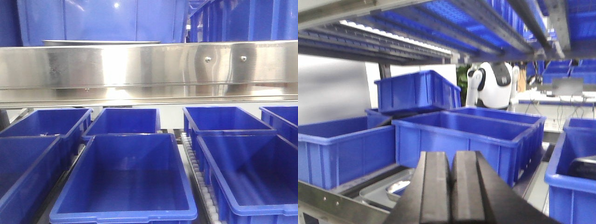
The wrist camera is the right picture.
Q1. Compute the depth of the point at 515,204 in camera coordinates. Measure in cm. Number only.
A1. 7.7

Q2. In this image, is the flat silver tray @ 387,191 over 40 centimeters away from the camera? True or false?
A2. true

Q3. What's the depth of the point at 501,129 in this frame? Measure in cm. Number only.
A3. 103.1

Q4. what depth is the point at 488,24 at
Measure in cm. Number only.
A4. 72.5

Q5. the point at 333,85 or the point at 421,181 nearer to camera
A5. point at 421,181

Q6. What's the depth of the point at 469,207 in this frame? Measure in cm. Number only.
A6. 8.1

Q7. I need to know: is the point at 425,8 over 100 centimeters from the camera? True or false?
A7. false

